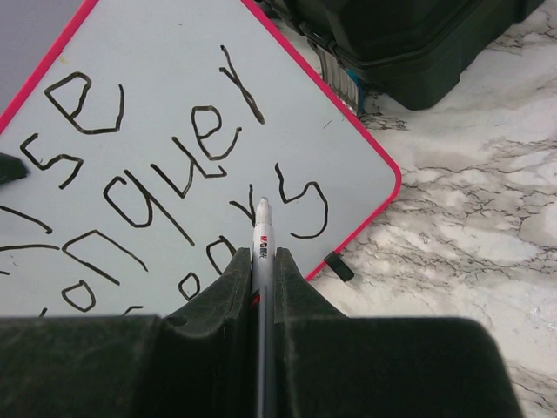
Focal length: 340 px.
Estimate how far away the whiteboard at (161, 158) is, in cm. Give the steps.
True span ≈ 29.3 cm
Edge pixels: (21, 158), (389, 158)
Apparent span = 389 - 21 = 368 px
Depth = focal length · true span / apparent span = 340 · 29.3 / 368 = 27.1 cm
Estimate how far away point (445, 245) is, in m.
0.309
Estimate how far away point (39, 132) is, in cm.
24.2
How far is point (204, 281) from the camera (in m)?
0.320
